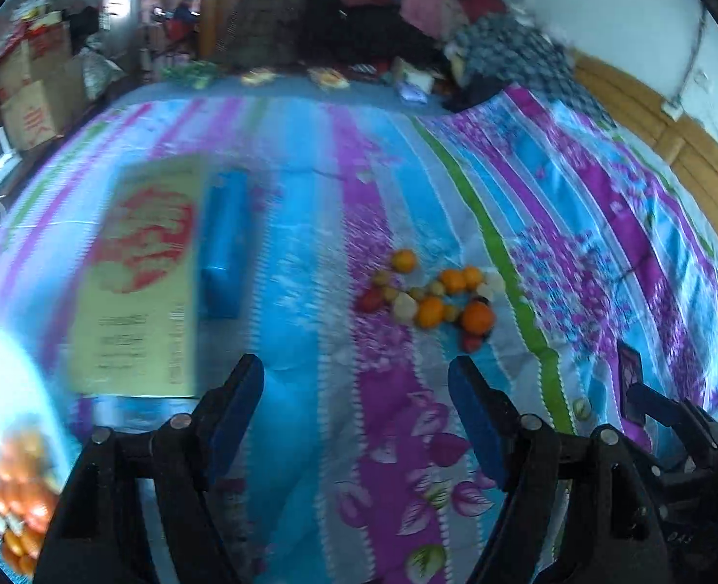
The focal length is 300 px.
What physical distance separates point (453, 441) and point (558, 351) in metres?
0.225

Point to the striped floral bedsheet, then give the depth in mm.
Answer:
(307, 416), 260 mm

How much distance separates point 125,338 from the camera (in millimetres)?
168

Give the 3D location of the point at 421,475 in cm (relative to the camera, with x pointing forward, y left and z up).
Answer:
(24.5, -6.1, -17.7)

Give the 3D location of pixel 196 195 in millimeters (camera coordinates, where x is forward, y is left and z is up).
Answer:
(232, 147, 87)

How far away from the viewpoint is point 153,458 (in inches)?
2.05

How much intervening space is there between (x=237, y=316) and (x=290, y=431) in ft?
0.446

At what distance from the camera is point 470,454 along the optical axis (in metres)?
0.262

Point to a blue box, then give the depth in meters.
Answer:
[221,251], 0.252 meters

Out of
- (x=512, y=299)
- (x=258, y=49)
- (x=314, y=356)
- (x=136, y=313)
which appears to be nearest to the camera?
(x=136, y=313)

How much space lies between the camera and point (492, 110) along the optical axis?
78.0 cm

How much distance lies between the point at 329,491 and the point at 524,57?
1288 millimetres

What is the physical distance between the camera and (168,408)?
0.164 metres

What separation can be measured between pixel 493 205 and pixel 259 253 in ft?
1.541

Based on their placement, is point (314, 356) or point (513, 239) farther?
point (513, 239)

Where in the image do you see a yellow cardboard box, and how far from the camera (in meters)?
(136, 280), 0.188 meters

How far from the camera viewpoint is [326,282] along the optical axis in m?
0.362

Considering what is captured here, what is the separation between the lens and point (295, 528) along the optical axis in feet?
0.630

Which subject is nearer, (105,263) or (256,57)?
(105,263)

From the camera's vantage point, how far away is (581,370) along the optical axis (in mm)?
345
